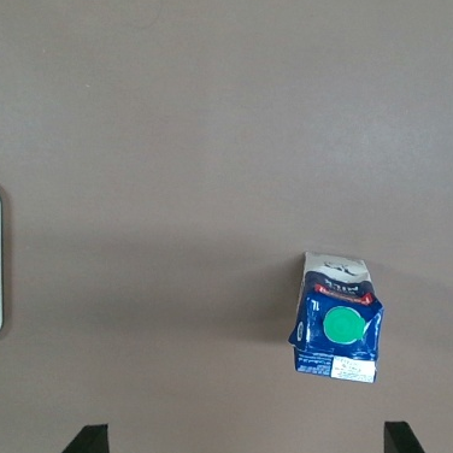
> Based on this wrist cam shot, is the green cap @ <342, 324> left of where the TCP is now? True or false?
false
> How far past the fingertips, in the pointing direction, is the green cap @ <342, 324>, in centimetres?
about 23.9 cm
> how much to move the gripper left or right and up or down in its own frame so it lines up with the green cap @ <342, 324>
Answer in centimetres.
right: 6.9 cm, then down: 2.3 cm
